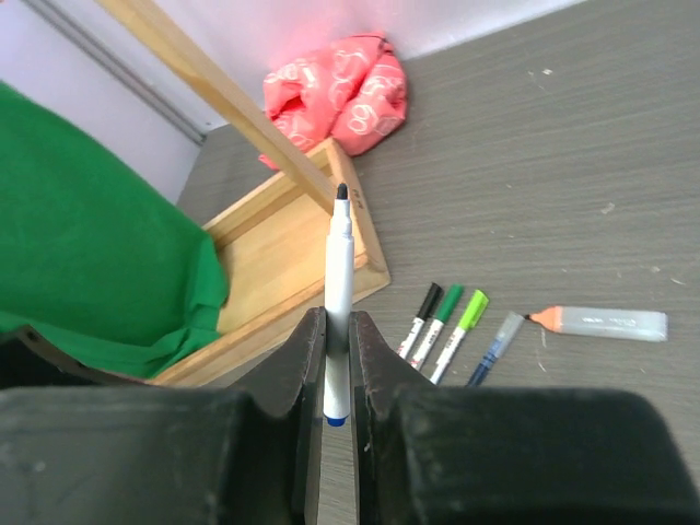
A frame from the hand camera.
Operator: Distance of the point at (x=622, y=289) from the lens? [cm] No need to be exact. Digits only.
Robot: 36
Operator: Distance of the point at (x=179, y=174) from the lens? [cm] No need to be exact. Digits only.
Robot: 98
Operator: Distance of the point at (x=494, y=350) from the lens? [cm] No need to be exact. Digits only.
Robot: 39
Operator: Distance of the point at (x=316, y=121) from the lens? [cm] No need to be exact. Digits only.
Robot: 58
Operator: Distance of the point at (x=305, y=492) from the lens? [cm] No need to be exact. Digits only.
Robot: 7
